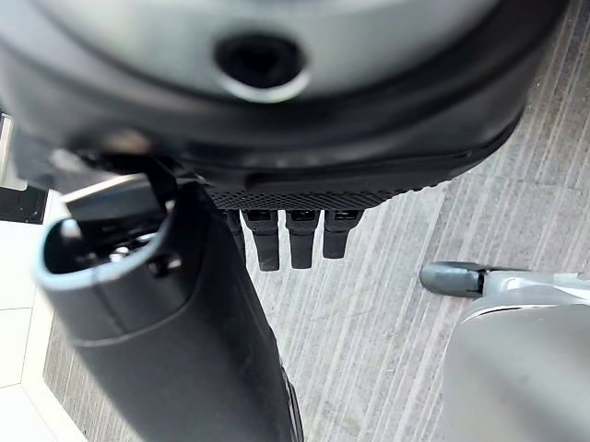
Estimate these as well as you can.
What's the range from the camera to the point at (555, 221) (millimeters)? Reply in plain English. -> The range from the camera to the point at (555, 221) is 505 mm.
How far away does the point at (382, 55) sit from the point where this was shot (millimeters)? Reply in plain English. -> The estimated depth of the point at (382, 55) from the camera is 44 mm.
depth from camera for the point at (376, 217)
Answer in millimeters. Reply in plain English. -> The z-distance from the camera to the point at (376, 217) is 633 mm.
What's the range from the camera to the point at (265, 392) (millimeters)? Reply in plain English. -> The range from the camera to the point at (265, 392) is 75 mm.
Depth reading at the point at (577, 234) (millimeters)? Reply in plain English. -> The estimated depth of the point at (577, 234) from the camera is 492 mm.
How much distance separates the camera from the point at (444, 276) (millimeters)? Reply in plain English. -> Seen from the camera, the point at (444, 276) lies at a depth of 545 mm.
